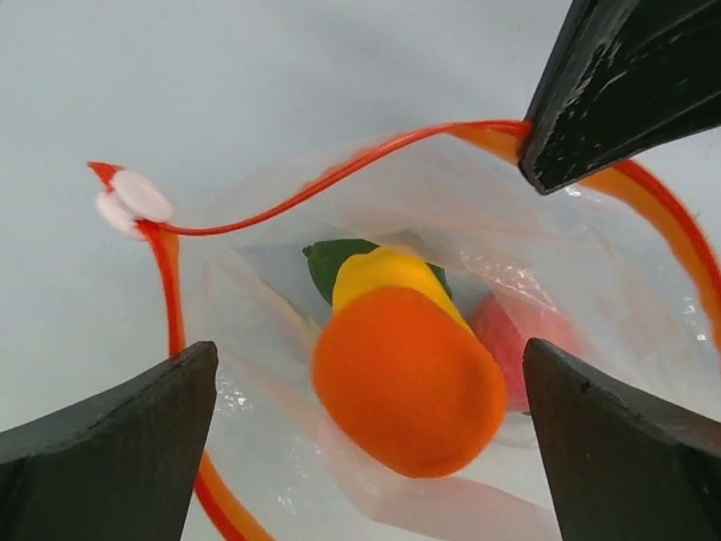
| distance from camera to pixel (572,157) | 12.7 cm |
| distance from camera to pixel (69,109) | 38.1 cm |
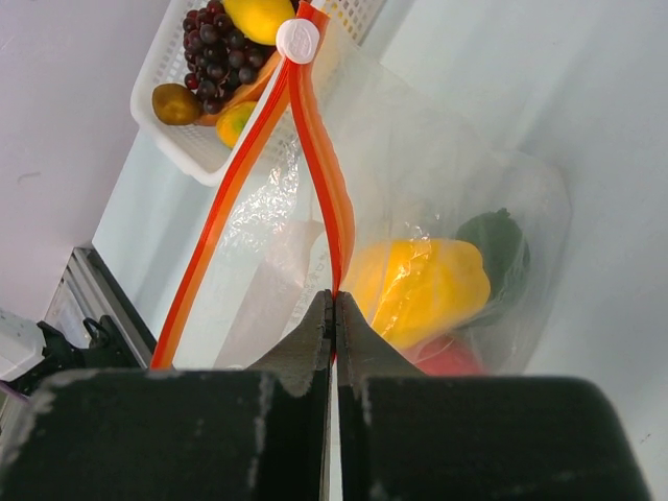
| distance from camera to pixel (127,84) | 72.0 cm |
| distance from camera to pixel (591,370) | 28.2 cm |
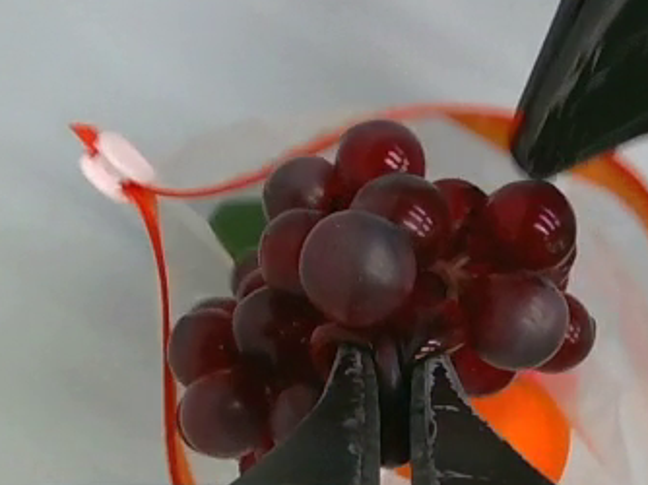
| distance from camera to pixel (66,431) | 39.0 cm |
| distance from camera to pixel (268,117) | 44.1 cm |
